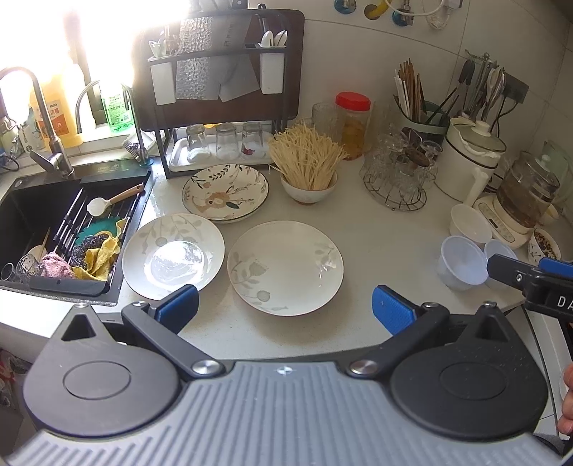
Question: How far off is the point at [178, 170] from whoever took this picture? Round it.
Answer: About 24 in.

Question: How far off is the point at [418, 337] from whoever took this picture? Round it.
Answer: About 3 in.

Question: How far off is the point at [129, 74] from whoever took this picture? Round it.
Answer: About 19 in.

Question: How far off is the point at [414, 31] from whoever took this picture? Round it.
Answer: About 21 in.

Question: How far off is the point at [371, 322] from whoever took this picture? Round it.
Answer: About 15 in.

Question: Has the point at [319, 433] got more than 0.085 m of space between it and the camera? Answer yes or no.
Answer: no

